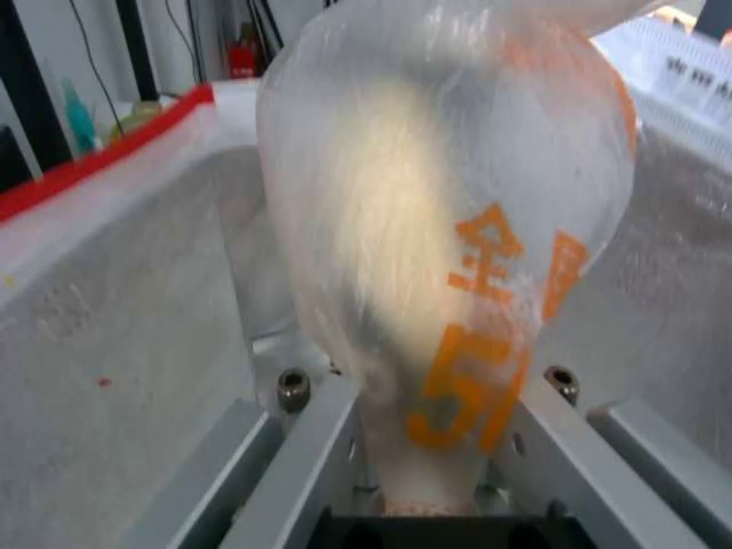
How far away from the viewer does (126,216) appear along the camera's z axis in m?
0.173

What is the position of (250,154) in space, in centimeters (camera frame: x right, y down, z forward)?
(-6.4, -5.1, 20.3)

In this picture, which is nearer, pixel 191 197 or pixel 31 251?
pixel 31 251

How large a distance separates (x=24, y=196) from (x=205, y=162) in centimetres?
7.3

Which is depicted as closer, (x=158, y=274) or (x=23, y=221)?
(x=23, y=221)

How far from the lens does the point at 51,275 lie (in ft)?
0.504

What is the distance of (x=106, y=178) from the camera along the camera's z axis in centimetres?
16.3

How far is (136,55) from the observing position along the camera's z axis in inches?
44.16

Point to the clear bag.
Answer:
(450, 229)

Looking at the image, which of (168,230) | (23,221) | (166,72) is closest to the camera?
(23,221)

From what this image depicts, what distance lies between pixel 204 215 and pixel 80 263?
60 mm

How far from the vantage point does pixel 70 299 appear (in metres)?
0.162

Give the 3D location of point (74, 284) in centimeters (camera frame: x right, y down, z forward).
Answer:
(-12.8, 0.1, 16.2)

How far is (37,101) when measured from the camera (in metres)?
0.659

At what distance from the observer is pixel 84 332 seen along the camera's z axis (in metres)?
0.168

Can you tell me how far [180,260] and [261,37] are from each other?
2.358 meters

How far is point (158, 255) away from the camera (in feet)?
0.628

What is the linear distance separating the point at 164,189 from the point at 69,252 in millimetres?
44
